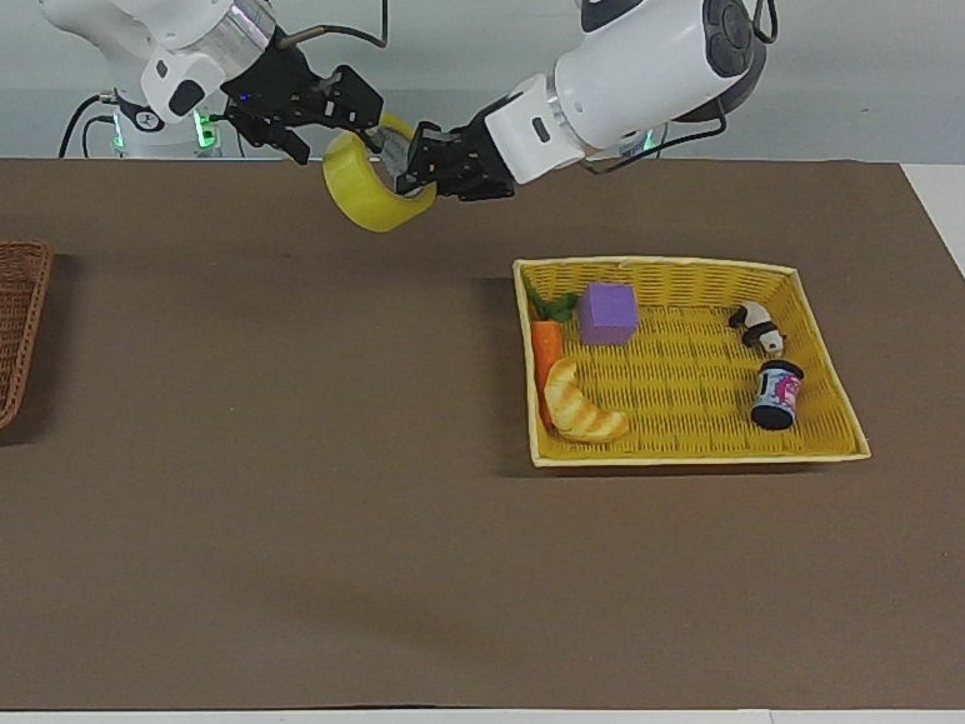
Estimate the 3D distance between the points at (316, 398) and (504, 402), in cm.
24.2
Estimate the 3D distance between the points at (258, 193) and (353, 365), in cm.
35.2
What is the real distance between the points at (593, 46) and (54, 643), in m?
0.787
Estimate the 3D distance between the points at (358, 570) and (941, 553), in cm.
67.1
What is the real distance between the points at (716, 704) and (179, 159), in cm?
112.7
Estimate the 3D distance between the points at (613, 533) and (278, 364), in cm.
46.3
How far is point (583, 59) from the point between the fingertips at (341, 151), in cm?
26.2
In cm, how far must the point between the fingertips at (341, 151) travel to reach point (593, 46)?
27.1
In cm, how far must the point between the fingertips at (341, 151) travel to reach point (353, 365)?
33.8
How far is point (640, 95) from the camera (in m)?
0.579
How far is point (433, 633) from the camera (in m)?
0.816
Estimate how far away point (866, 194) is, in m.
1.210
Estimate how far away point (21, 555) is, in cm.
86.6
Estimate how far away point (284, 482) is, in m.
0.922
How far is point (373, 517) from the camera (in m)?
0.898
